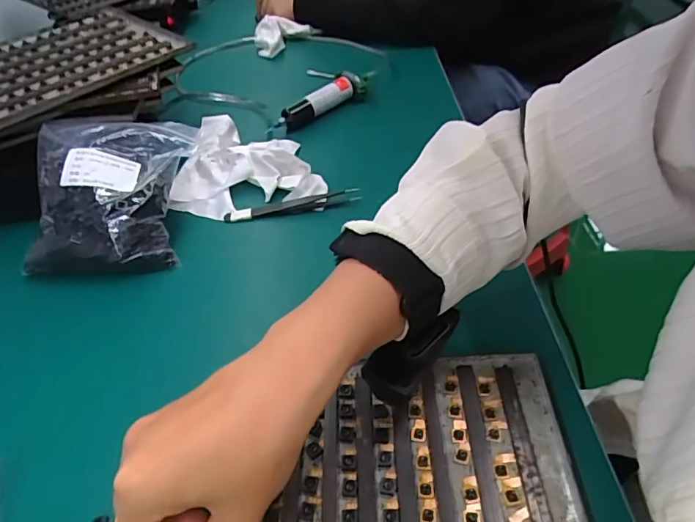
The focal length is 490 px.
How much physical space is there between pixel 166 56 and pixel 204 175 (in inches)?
4.97

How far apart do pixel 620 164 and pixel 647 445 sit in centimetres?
14.6

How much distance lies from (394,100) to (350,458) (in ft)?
1.56

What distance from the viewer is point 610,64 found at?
0.26 meters

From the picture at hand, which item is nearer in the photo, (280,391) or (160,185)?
(280,391)

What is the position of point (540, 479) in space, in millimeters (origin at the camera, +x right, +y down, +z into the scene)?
(110, 125, 281)

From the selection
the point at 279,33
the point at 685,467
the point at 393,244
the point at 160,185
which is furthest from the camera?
the point at 279,33

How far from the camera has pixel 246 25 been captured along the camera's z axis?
0.89 m

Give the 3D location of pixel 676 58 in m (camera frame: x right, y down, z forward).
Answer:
(0.147, -0.091, 0.220)

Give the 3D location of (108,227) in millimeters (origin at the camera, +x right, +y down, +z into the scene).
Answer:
(-197, -28, 407)

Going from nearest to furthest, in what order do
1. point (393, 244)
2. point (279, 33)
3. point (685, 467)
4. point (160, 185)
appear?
point (685, 467) < point (393, 244) < point (160, 185) < point (279, 33)

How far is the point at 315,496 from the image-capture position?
28.6 cm

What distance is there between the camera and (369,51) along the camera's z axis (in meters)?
0.68

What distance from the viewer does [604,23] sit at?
2.684 feet

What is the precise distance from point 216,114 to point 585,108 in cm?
45.5

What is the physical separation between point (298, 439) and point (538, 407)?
169mm

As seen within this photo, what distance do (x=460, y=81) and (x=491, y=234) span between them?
2.130 feet

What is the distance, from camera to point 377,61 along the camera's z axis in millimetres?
657

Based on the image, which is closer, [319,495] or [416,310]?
[416,310]

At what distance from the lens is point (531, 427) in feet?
1.00

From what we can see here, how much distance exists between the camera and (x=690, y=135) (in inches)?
8.81

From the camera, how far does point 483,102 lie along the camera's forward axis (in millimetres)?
829

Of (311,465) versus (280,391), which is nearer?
(280,391)
